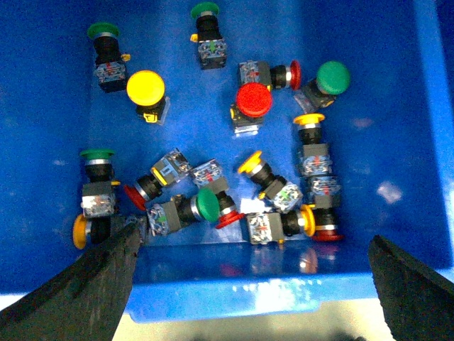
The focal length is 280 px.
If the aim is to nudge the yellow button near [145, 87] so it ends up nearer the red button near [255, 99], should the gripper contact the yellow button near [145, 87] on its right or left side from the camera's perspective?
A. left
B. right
A
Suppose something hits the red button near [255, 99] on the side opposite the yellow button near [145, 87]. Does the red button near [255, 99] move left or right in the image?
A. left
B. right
A
